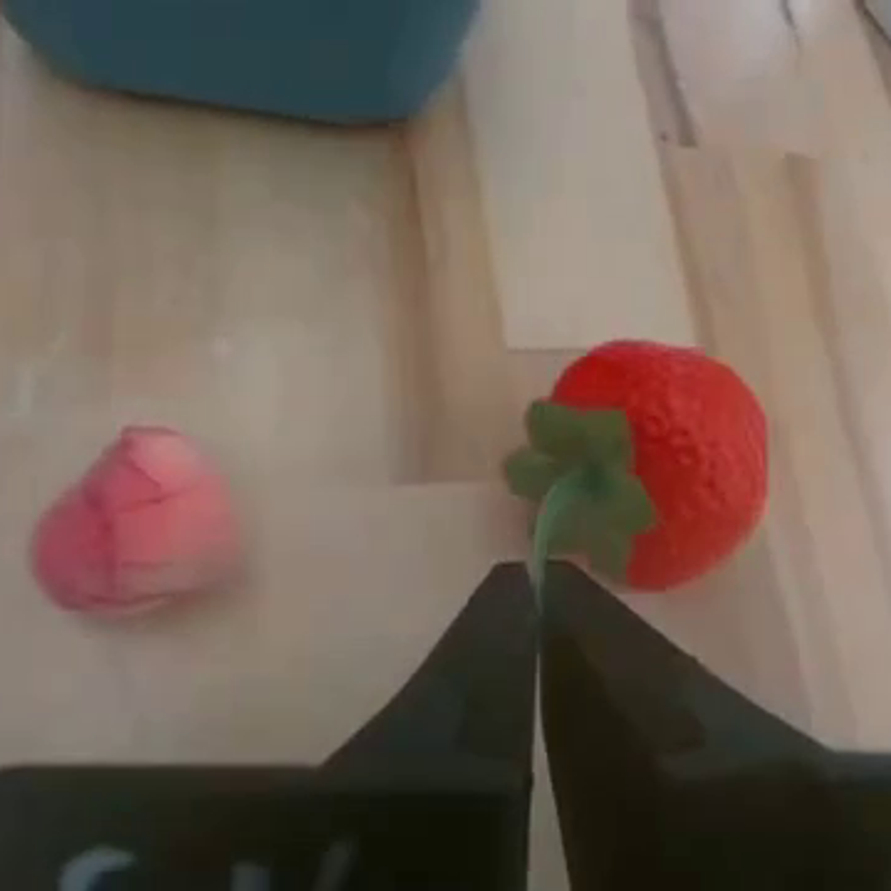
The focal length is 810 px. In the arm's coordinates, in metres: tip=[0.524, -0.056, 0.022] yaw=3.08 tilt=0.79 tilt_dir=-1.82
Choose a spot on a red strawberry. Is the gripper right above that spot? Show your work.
Red strawberry: at (671, 466)
Where the gripper would land: (494, 628)
Offset right in the picture ≈ 0.021 m
Offset up in the picture ≈ 0.018 m
Picture right, in the arm's axes = (cos(yaw), sin(yaw)) = (cos(3.08), sin(3.08)) = (-0.998, 0.062)
Picture up, in the arm's axes = (-sin(yaw), cos(yaw)) = (-0.062, -0.998)
Move = offset right × picture right + offset up × picture up = 0.021 × (-0.998, 0.062) + 0.018 × (-0.062, -0.998) = (-0.022, -0.017) m
New position = tip + move = (0.524, -0.056) + (-0.022, -0.017) = (0.502, -0.073) m
Length of the move = √((-0.022)² + (-0.017)²) = 0.028 m
Lined up (within 0.02 m)? 0.028 ≥ 0.02, so no
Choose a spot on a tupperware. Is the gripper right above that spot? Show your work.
Tupperware: at (246, 50)
Where the gripper would land: (494, 628)
Offset right in the picture ≈ -0.048 m
Offset up in the picture ≈ 0.088 m
Picture right, in the arm's axes = (cos(yaw), sin(yaw)) = (cos(3.08), sin(3.08)) = (-0.998, 0.062)
Picture up, in the arm's axes = (-sin(yaw), cos(yaw)) = (-0.062, -0.998)
Move = offset right × picture right + offset up × picture up = -0.048 × (-0.998, 0.062) + 0.088 × (-0.062, -0.998) = (0.042, -0.091) m
New position = tip + move = (0.524, -0.056) + (0.042, -0.091) = (0.566, -0.147) m
Length of the move = √(0.042² + (-0.091)²) = 0.100 m
Lined up (within 0.02 m)? 0.100 ≥ 0.02, so no
